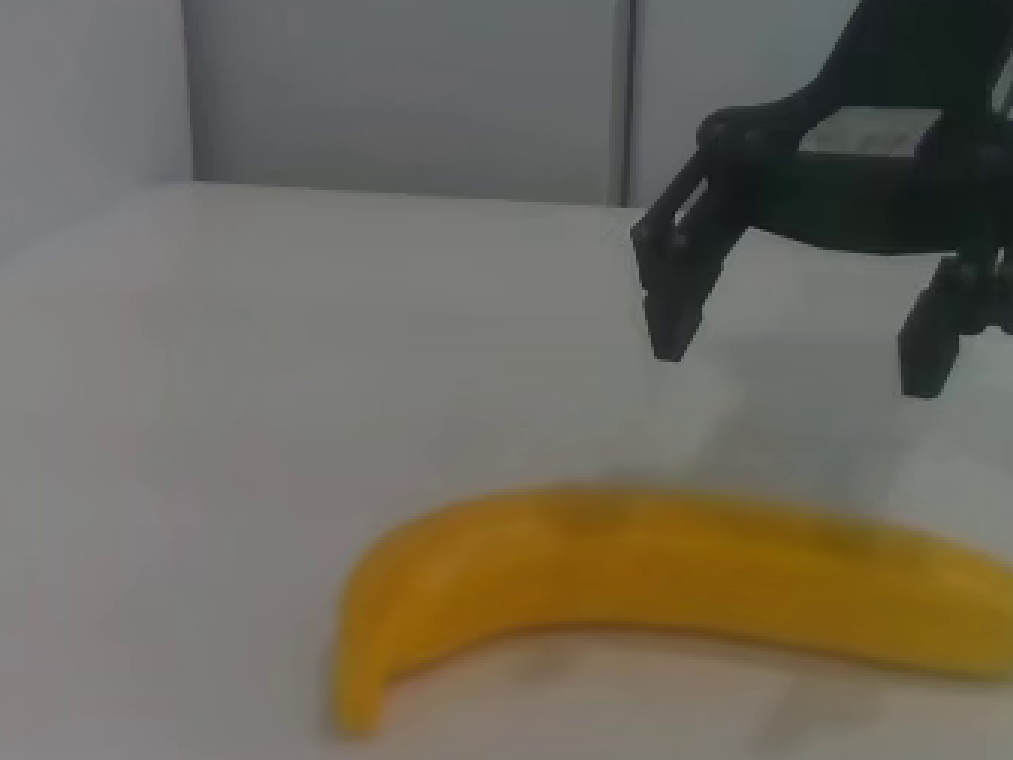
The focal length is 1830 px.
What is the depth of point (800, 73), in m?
0.906
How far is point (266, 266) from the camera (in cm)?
84.4
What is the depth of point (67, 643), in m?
0.504
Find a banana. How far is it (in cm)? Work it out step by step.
Location: (495, 568)
Endpoints: (342, 622), (997, 563)
Apparent size = sqrt((997 - 342)^2 + (622 - 563)^2) = 658 px
Actual size: about 16.9 cm
Distance from the camera = focal length * actual size / apparent size = 1830 * 16.9 / 658 = 47.0 cm
